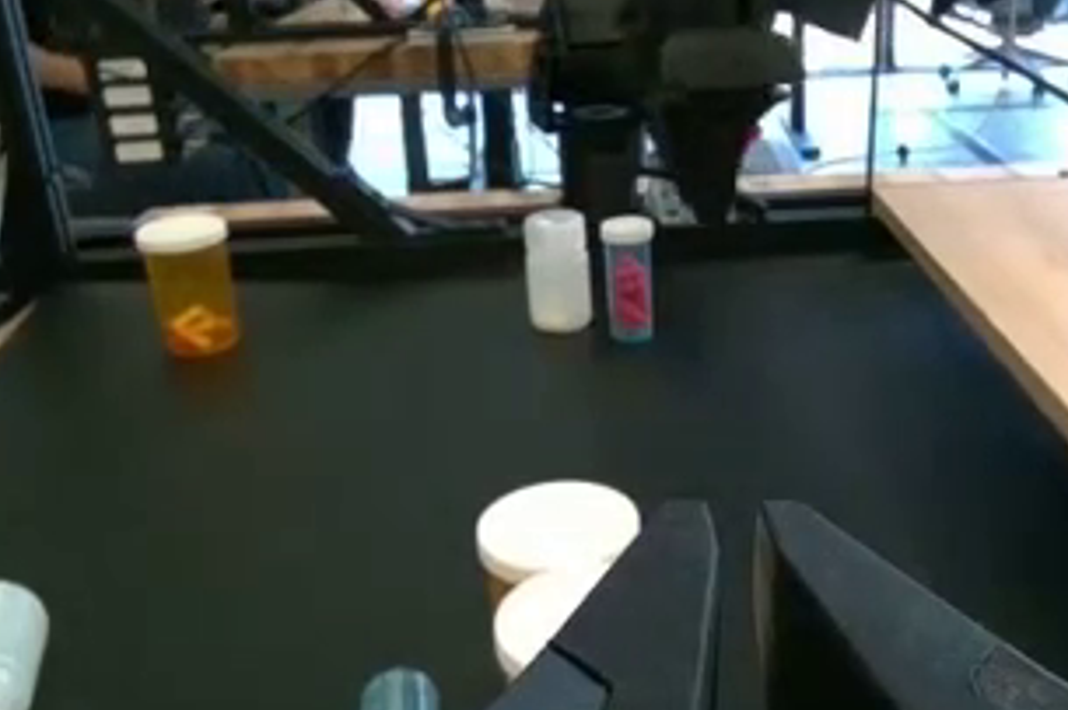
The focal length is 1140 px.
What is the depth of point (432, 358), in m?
0.619
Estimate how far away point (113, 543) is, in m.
0.455
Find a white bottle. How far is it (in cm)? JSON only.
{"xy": [562, 313], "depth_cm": 63.0}
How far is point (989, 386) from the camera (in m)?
0.562
